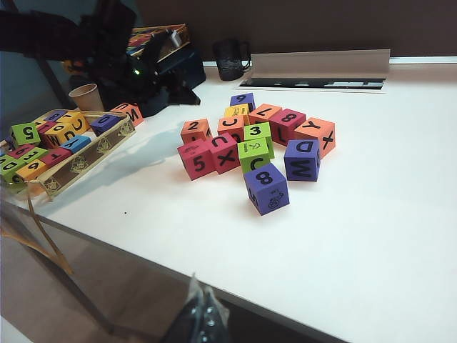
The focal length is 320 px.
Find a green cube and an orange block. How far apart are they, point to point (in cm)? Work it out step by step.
Green cube: pixel (253, 151), depth: about 55.5 cm
Orange block: pixel (318, 128), depth: about 56.5 cm
Offset in the image plane: about 12.0 cm
Depth offset = 56.5 - 55.5 = 1.0 cm
Distance = sqrt(offset in the image plane^2 + depth offset^2) = sqrt(12.0^2 + 1.0^2) = 12.0 cm
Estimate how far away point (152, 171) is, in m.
0.669
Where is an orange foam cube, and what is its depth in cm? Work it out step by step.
Pixel: (232, 125)
Opposite edges: (218, 128), (243, 128)
Size in the image = 243 - 218 = 25 px
Real size: about 5.0 cm
Distance = focal length * real size / size in the image = 320 * 5.0 / 25 = 64.0 cm
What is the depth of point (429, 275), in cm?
37.0
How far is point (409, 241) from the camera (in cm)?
41.0
